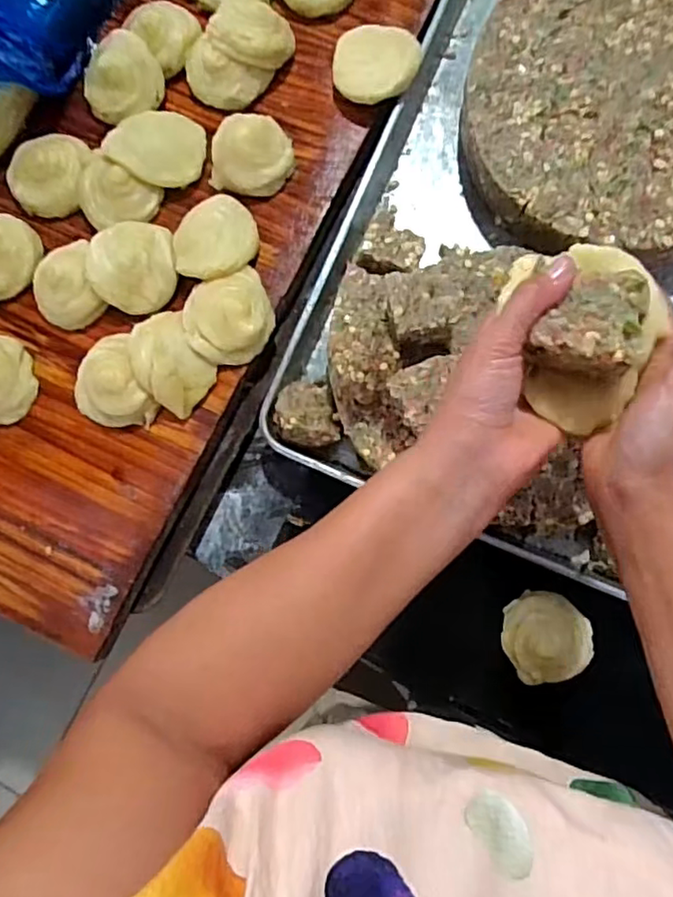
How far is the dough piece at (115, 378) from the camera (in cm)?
56.9
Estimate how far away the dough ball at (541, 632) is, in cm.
55.7
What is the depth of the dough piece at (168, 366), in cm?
56.5
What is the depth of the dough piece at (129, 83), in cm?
60.0
